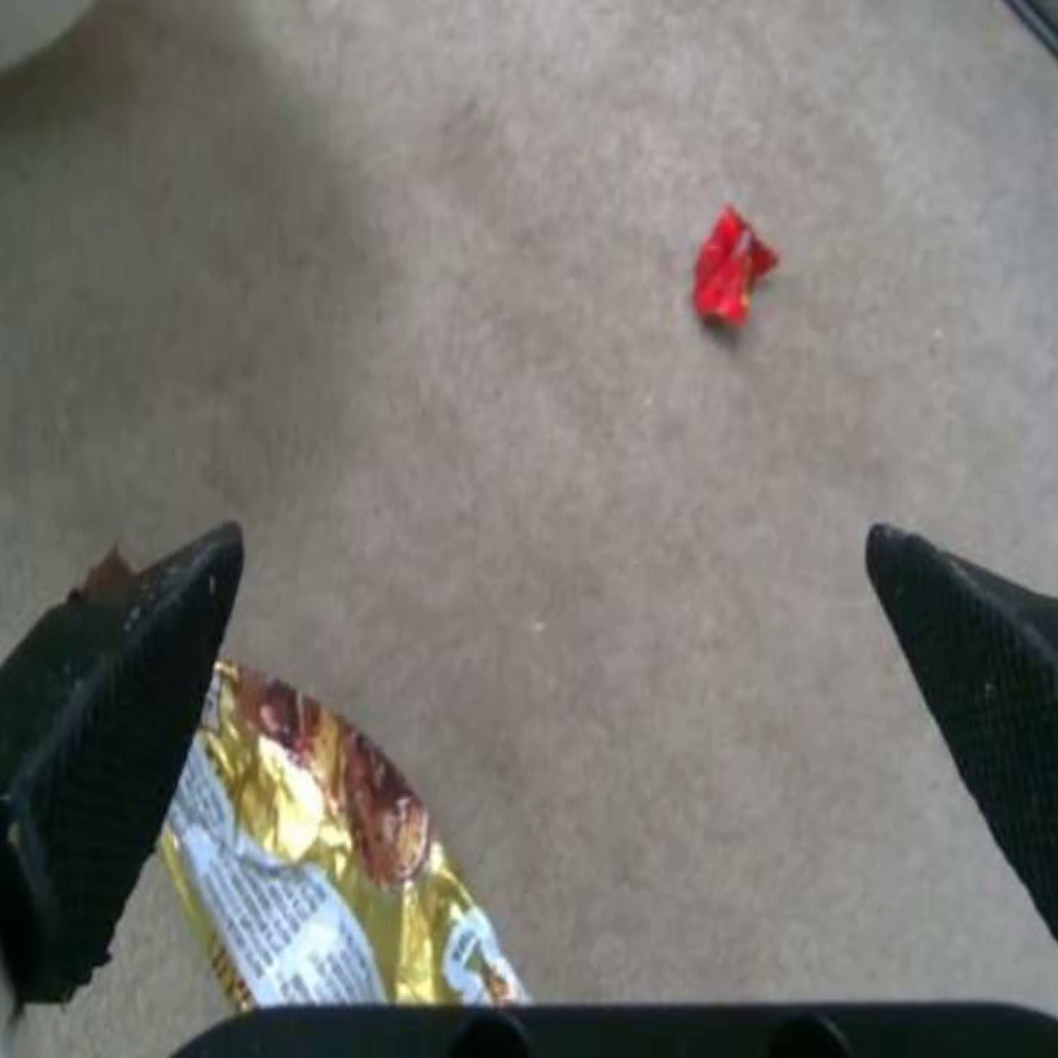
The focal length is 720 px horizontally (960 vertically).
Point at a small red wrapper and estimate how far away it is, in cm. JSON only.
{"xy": [735, 259], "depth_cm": 40.9}
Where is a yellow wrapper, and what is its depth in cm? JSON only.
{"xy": [324, 894], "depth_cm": 24.3}
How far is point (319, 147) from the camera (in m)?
0.368
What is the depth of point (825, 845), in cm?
30.0
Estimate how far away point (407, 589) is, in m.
0.292
